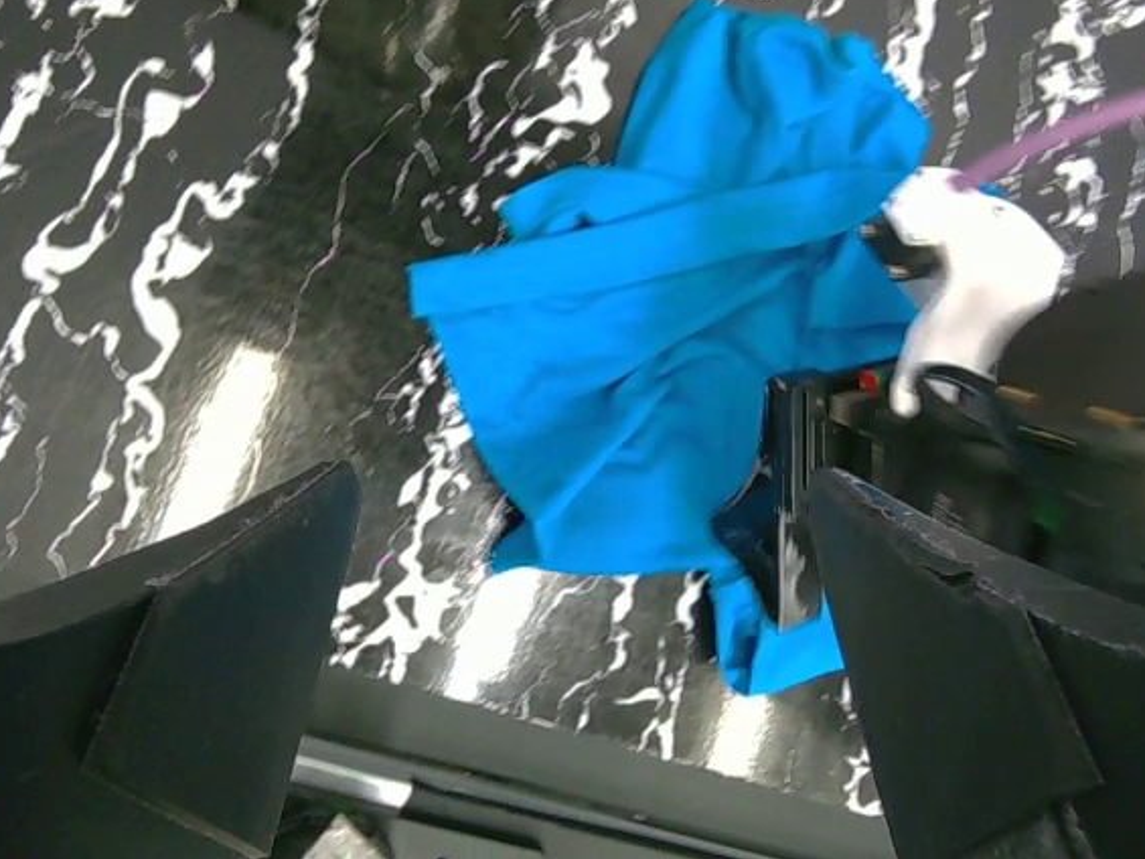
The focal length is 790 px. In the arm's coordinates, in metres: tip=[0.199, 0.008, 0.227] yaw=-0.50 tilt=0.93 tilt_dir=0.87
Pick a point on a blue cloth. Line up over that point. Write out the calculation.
Blue cloth: at (615, 341)
Going straight down, the gripper lands at: (458, 441)
Offset right in the image: about 0.068 m
Offset up in the image: about 0.047 m
Image right, in the arm's axes = (cos(yaw), sin(yaw)) = (cos(-0.50), sin(-0.50)) = (0.878, -0.479)
Image up, in the arm's axes = (-sin(yaw), cos(yaw)) = (0.479, 0.878)
Move = offset right * image right + offset up * image up = 0.068 * (0.878, -0.479) + 0.047 * (0.479, 0.878) = (0.082, 0.009) m
Goal = tip + move = (0.199, 0.008) + (0.082, 0.009) = (0.281, 0.017) m
Distance to move = sqrt(0.082^2 + 0.009^2) = 0.082 m
Lined up before moving (within 0.02 m)? 0.082 >= 0.02, so no
